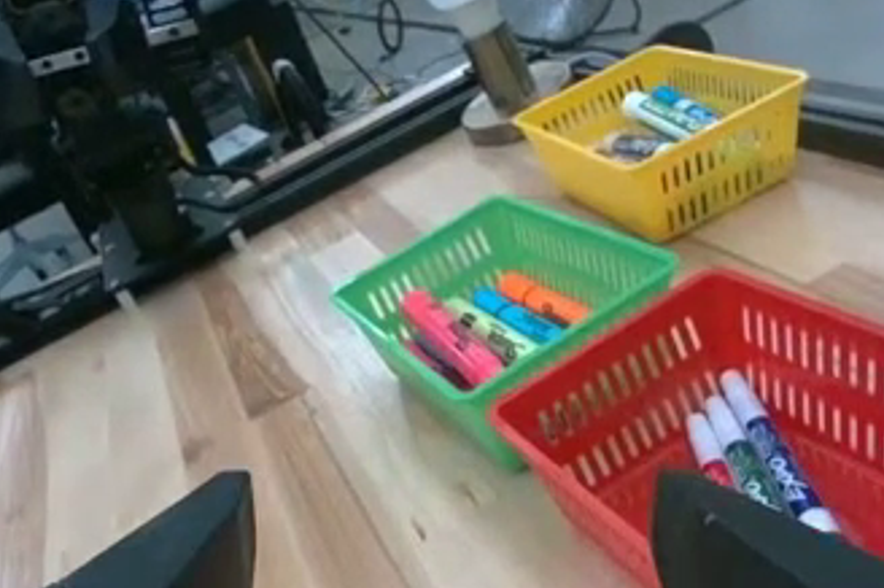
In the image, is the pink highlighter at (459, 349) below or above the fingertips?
Above
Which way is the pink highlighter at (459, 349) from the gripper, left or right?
Right
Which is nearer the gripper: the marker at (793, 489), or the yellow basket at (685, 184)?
The marker
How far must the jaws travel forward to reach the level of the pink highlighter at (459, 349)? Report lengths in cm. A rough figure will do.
Approx. 29 cm
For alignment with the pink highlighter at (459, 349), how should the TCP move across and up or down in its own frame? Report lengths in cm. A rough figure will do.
3 cm to the right, 9 cm down
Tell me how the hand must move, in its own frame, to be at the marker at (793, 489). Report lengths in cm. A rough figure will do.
13 cm to the right, 9 cm down, 16 cm forward
